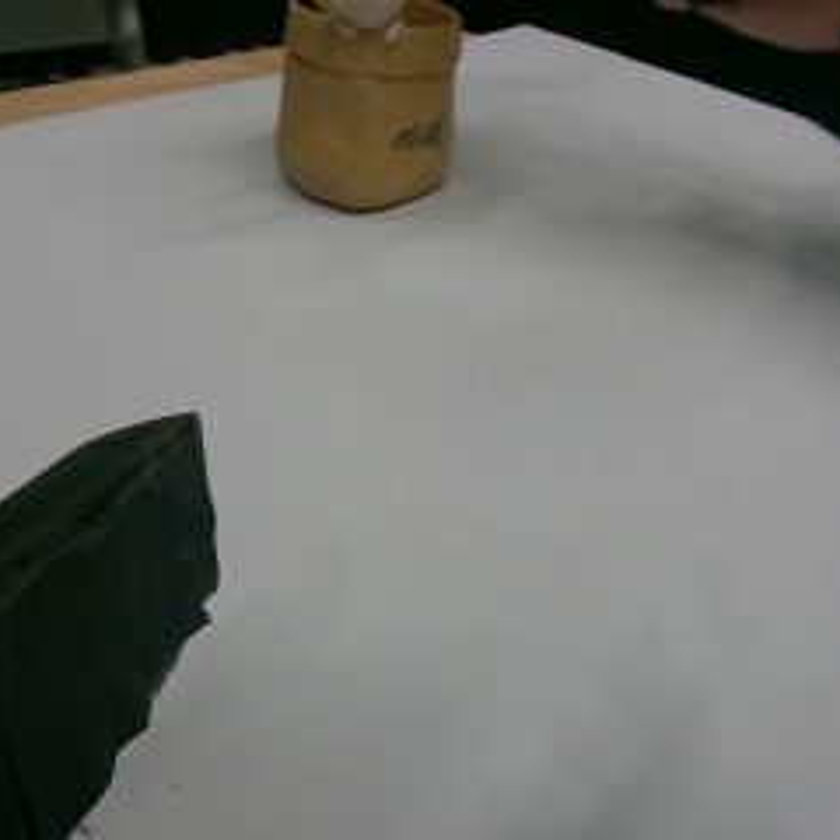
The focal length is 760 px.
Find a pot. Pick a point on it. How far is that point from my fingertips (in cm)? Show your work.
Where the fingertips would meet: at (576, 471), depth ≈ 11.4 cm
Pot: at (369, 106), depth ≈ 32.0 cm
Forward = object depth - fingertip depth = 32.0 - 11.4 = 20.6 cm
Right of the fingertips ≈ -7.0 cm
Down from the fingertips ≈ -14.0 cm
Distance = sqrt(forward^2 + right^2 + down^2) = sqrt(20.6^2 + (-7.0)^2 + (-14.0)^2) = 25.9 cm
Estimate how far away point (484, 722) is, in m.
0.168
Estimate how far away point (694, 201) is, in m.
0.413
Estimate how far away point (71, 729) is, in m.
0.063
